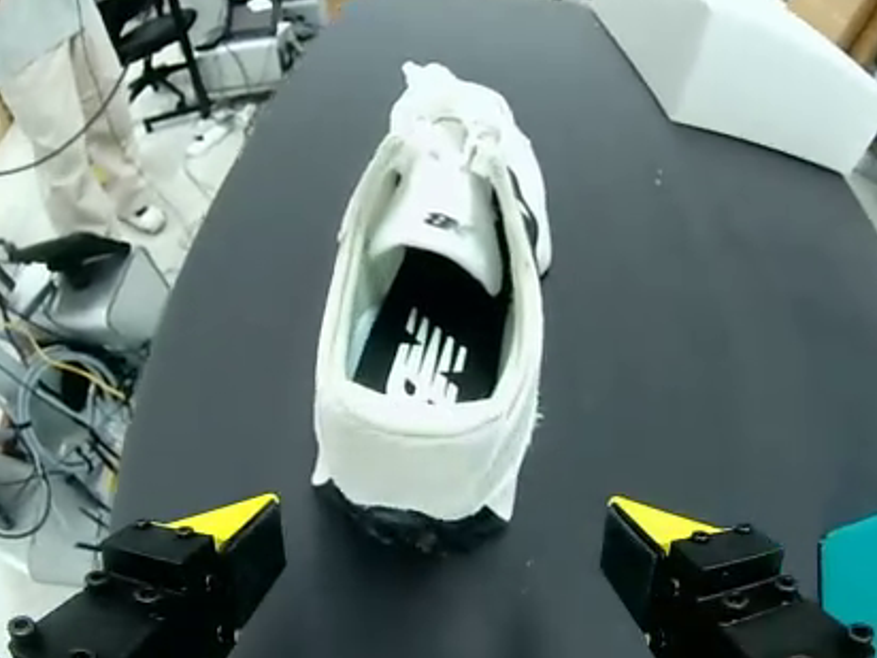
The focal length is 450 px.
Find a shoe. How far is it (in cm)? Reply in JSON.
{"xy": [426, 307], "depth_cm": 21.0}
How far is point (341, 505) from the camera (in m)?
0.198
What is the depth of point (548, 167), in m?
0.325
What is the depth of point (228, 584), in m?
0.085
